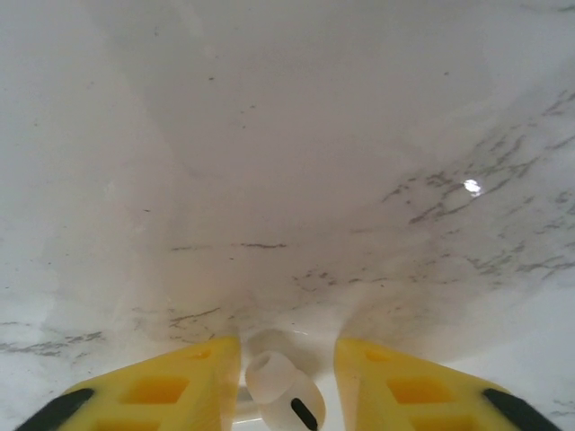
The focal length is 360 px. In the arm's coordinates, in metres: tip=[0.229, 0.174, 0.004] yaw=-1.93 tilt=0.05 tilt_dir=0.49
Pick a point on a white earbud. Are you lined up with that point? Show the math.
White earbud: at (288, 399)
Where the gripper would land: (289, 352)
Offset right in the picture ~ 0.000 m
Offset up in the picture ~ -0.004 m
Picture right, in the arm's axes = (cos(yaw), sin(yaw)) = (cos(-1.93), sin(-1.93)) = (-0.352, -0.936)
Picture up, in the arm's axes = (-sin(yaw), cos(yaw)) = (0.936, -0.352)
Move = offset right * picture right + offset up * picture up = 0.000 * (-0.352, -0.936) + (-0.004) * (0.936, -0.352) = (-0.004, 0.001) m
Goal = tip + move = (0.229, 0.174) + (-0.004, 0.001) = (0.225, 0.175) m
Length of the move = sqrt((-0.004)**2 + 0.001**2) = 0.004 m
Lined up (within 0.02 m)? 0.004 < 0.02, so yes
